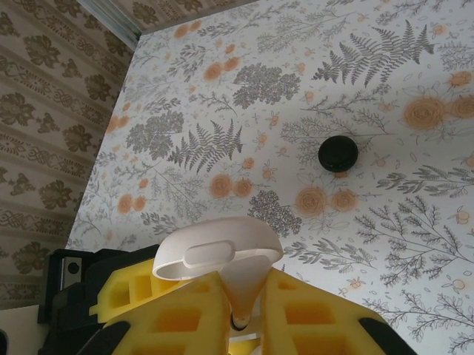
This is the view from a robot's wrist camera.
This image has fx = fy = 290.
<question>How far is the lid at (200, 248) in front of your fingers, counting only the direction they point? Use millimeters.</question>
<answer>5mm</answer>
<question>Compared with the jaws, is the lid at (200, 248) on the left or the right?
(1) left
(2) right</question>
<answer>(1)</answer>
